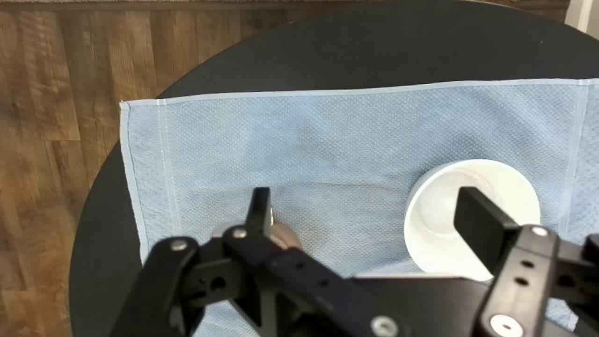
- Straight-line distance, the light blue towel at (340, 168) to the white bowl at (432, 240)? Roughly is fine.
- 16 cm
